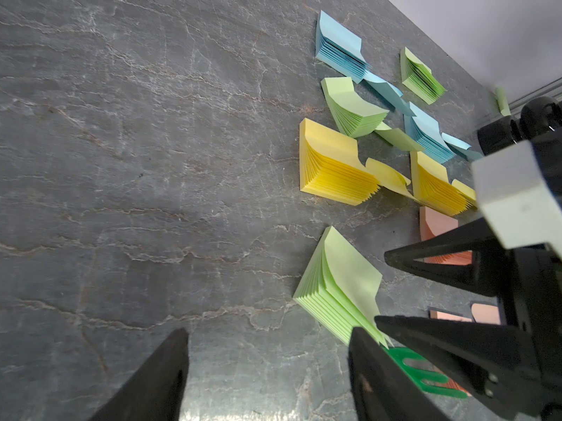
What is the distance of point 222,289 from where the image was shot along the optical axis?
17.5 cm

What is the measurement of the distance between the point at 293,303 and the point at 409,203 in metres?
0.222

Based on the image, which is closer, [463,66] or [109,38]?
[109,38]

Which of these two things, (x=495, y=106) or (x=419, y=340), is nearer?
(x=419, y=340)

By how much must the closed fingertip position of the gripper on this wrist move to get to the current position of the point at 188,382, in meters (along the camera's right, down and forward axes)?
(-0.053, 0.055, 0.054)

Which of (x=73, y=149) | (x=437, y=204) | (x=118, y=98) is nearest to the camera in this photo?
(x=73, y=149)

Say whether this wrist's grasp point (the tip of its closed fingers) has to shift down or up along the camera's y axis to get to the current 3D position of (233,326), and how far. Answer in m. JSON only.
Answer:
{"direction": "down", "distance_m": 0.031}

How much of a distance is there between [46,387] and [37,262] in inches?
2.43

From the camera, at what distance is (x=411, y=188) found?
0.345 m

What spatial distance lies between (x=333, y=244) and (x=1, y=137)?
24.3 centimetres

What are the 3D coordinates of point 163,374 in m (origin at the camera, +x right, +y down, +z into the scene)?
(-0.036, 0.047, 0.071)

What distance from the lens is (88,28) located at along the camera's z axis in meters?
0.170

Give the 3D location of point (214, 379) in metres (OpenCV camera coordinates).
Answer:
(-0.045, 0.107, 0.158)

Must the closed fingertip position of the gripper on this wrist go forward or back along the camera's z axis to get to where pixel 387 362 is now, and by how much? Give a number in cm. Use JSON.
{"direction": "back", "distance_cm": 1.8}

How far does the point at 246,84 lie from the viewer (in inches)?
9.40

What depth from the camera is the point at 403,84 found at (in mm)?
421

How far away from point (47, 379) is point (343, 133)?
317 mm

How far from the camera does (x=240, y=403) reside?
0.163 metres

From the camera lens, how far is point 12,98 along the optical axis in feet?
0.446

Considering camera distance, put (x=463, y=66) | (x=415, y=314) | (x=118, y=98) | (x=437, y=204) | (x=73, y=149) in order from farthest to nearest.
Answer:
(x=463, y=66)
(x=437, y=204)
(x=415, y=314)
(x=118, y=98)
(x=73, y=149)

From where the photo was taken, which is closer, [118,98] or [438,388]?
[118,98]

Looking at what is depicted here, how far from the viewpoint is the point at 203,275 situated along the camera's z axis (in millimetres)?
171

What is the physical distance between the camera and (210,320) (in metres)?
0.166

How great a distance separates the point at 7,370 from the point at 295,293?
0.583ft

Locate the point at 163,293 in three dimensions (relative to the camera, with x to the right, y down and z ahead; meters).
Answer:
(-0.079, 0.052, 0.154)

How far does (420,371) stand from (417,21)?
637 mm

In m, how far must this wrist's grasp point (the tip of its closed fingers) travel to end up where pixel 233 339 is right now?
0.089
